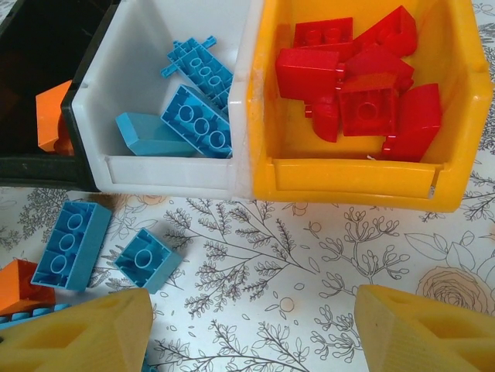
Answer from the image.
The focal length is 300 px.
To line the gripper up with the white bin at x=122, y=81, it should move 0.097 metres to the left and 0.047 metres up.
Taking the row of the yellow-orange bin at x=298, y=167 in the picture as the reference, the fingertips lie below it.
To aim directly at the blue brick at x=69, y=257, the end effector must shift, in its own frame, down.
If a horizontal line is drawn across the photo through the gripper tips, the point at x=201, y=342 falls below it.
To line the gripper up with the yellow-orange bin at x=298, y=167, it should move 0.029 metres to the right and 0.005 metres up.
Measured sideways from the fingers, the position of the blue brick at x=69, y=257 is 0.132 metres to the left.
